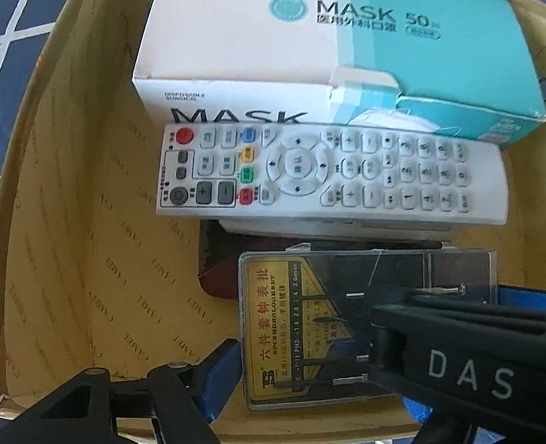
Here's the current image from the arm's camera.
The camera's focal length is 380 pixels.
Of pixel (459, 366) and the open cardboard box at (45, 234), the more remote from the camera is the open cardboard box at (45, 234).
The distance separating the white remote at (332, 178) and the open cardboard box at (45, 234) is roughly 14 centimeters.
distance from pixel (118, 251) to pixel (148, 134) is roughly 8 centimeters
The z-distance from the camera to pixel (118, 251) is 23 centimeters.
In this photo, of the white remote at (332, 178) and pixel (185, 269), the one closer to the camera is the white remote at (332, 178).
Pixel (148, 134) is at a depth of 25 centimeters.
